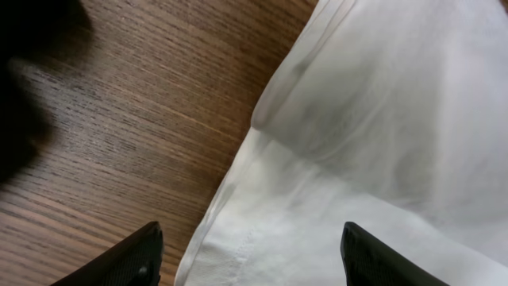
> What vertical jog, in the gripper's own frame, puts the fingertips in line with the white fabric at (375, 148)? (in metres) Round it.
0.02 metres up
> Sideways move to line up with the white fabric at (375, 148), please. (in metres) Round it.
0.05 metres right
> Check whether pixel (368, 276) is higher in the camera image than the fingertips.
no
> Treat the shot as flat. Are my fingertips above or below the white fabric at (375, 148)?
below
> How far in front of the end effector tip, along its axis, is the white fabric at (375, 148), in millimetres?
roughly 31 millimetres
